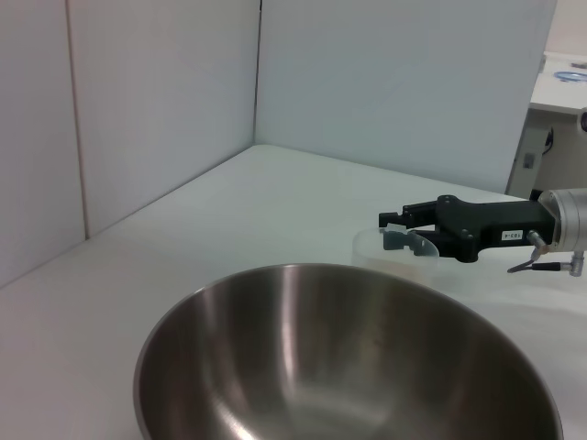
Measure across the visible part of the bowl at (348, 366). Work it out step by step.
Actual size ~ 22.6 cm
Opposite edges: (141, 352), (520, 352)
Size in the image = 520 - 141 = 379 px
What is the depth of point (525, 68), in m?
0.739
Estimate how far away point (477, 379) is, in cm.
36.2
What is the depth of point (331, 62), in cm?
83.0
